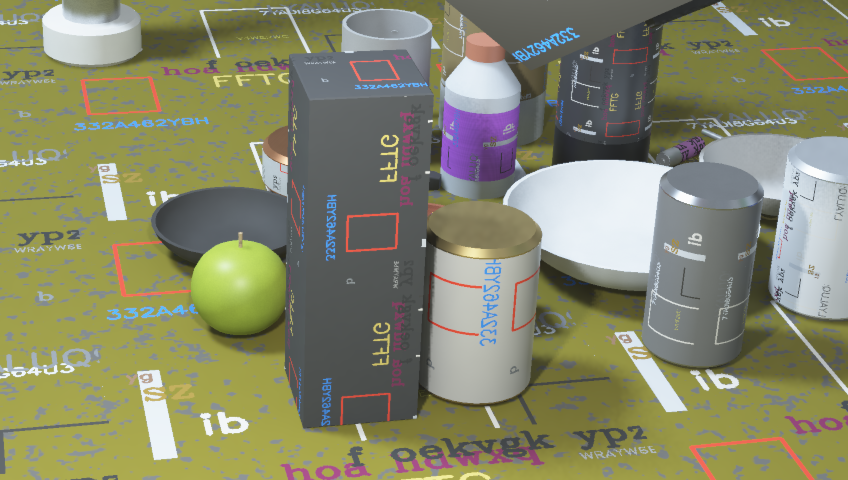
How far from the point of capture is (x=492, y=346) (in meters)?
1.098

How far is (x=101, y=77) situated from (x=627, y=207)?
0.499m

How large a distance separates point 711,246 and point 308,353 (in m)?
0.264

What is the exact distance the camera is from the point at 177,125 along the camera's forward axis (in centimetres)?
148.9

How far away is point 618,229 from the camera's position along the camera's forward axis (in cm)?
134.4

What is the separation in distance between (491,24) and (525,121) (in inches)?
24.67

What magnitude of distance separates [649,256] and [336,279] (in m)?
0.337

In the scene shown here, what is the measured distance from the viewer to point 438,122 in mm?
1516

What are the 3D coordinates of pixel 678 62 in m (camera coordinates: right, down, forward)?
(0.236, -0.165, 1.673)

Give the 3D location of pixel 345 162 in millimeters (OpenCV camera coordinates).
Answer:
(-44, -44, 1014)

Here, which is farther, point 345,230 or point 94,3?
point 94,3

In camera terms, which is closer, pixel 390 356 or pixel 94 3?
pixel 390 356

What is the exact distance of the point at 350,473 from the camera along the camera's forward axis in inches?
41.30

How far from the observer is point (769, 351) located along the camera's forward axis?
1200 millimetres

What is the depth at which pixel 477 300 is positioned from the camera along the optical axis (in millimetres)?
1082

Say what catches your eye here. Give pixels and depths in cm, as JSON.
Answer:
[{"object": "can", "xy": [479, 302], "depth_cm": 108.3}]

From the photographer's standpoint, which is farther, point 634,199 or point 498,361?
point 634,199

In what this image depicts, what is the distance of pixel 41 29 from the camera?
1673 mm
